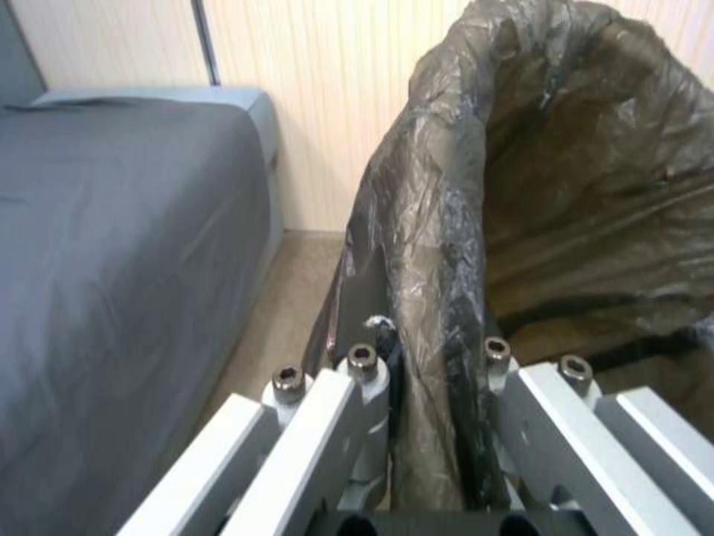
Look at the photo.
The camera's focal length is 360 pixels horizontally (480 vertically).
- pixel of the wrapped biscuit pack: not in the image
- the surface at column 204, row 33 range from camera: 75.4 cm
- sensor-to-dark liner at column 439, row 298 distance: 11.2 cm
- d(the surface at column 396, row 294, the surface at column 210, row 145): 54.0 cm
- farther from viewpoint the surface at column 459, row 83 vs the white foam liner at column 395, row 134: no white foam liner visible
